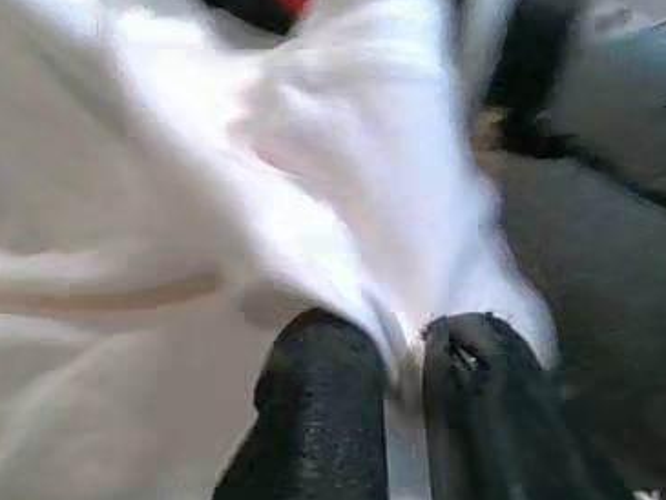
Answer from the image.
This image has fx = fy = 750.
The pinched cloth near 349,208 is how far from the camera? About 11.4 centimeters
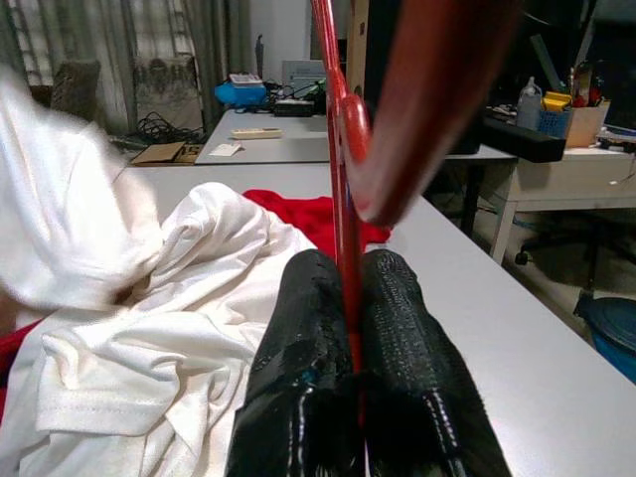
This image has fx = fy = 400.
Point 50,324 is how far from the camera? About 21.7 centimeters
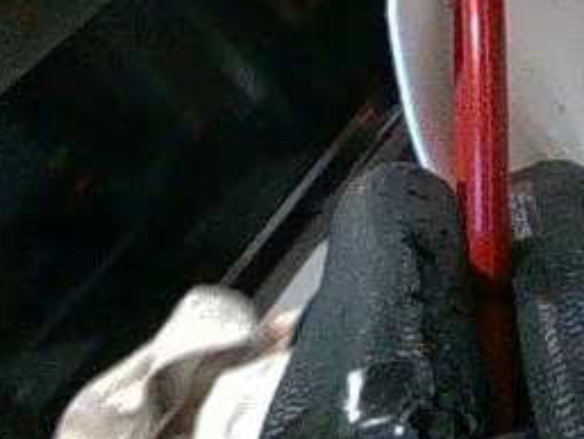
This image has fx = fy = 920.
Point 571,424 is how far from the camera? About 6.1 centimeters
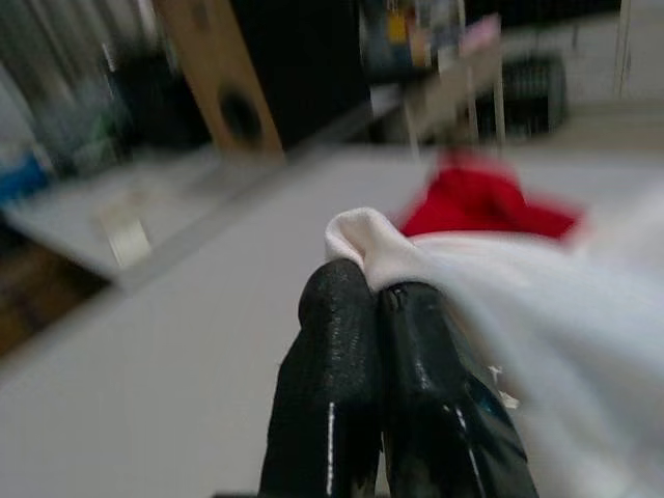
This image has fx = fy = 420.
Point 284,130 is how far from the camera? About 77.9 centimeters
